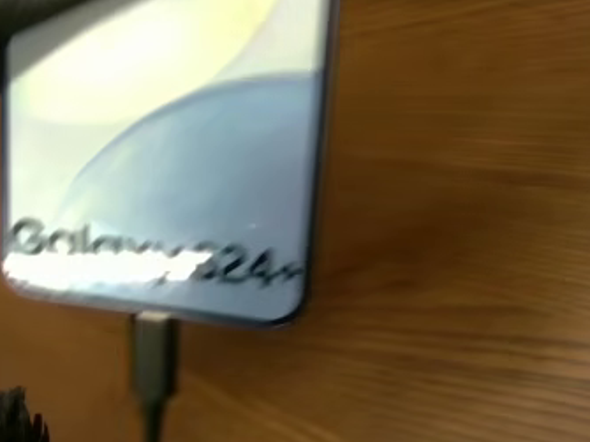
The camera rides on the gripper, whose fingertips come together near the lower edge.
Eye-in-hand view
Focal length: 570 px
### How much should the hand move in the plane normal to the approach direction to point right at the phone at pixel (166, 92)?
Left: 3.6 cm, up: 4.6 cm.

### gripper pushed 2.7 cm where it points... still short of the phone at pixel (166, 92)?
Yes.

